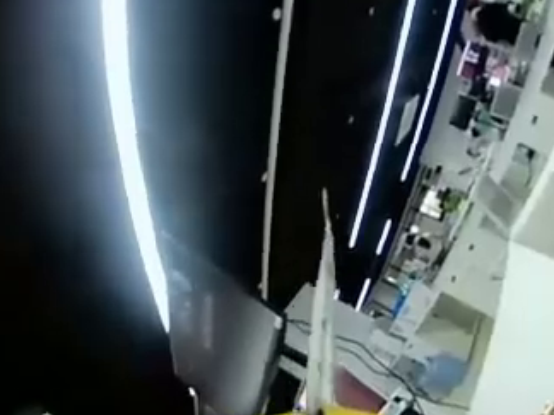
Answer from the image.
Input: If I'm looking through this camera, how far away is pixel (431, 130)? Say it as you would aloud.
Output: five hundred seventeen centimetres
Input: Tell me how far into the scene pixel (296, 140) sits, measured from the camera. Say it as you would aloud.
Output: three hundred sixty-six centimetres
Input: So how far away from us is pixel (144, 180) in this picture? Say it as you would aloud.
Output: one hundred ninety-nine centimetres
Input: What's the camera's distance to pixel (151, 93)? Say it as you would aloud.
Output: two hundred thirteen centimetres
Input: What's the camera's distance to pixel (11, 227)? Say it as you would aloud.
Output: one hundred sixty-seven centimetres
